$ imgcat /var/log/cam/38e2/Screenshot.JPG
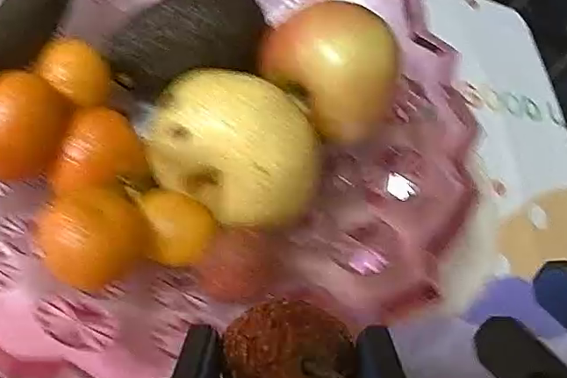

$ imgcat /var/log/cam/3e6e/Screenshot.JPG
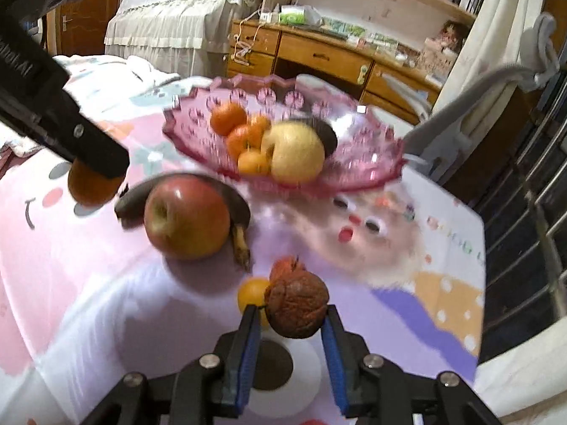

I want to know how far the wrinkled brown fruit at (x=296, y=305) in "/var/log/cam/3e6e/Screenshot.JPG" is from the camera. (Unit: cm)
10.7
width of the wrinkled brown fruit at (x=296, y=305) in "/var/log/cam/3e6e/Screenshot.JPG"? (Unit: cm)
2.7
